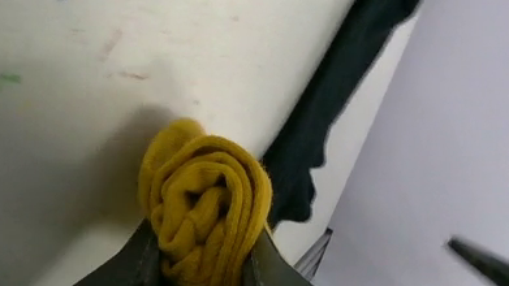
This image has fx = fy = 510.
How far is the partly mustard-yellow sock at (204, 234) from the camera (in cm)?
11.9
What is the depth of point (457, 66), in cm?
56.8
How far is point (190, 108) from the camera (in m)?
0.17
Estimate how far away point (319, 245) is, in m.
0.64
